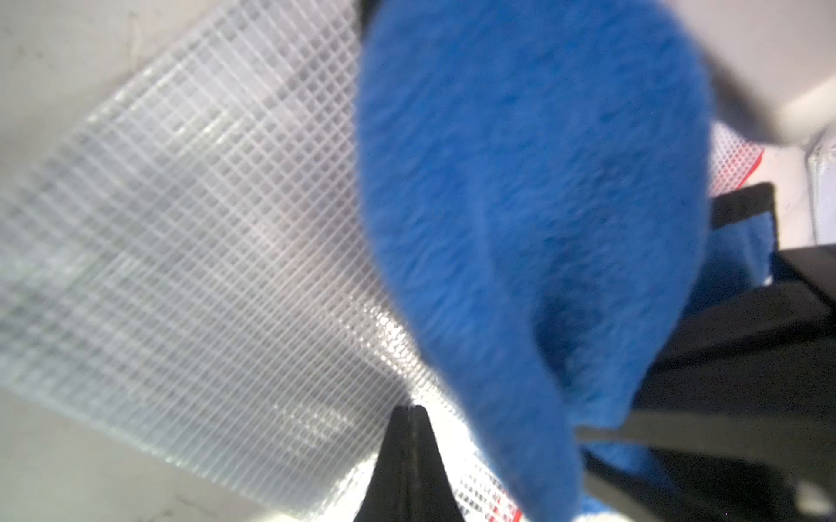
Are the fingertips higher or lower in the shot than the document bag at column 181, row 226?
The fingertips are lower in the shot.
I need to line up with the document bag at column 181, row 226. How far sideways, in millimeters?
About 49 mm left.
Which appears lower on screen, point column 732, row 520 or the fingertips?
In the image, point column 732, row 520 appears lower than the fingertips.
